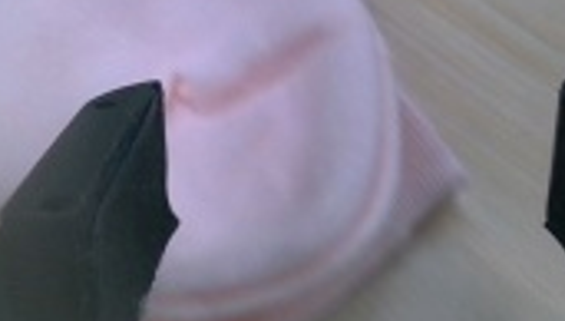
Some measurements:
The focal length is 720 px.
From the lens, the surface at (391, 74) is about 146 mm away.
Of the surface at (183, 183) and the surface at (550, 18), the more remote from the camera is the surface at (550, 18).
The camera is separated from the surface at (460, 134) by 147 mm.
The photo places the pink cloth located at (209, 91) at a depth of 133 mm.
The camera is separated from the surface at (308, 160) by 135 mm.
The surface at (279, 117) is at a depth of 138 mm.
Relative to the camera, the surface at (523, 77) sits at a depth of 153 mm.
